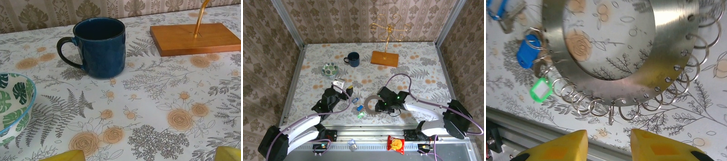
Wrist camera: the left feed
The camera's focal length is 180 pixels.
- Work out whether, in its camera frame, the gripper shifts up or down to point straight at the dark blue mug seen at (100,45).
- The answer is up.
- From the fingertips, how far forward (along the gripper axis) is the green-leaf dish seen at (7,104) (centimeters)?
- 16.4 centimetres from the fingertips.
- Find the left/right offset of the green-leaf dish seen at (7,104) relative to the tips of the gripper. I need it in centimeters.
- Roughly 21.5 centimetres to the left for the green-leaf dish seen at (7,104).
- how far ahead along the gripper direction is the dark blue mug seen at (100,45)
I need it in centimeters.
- About 21.6 centimetres along the axis.
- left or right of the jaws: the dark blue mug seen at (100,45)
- That's left.
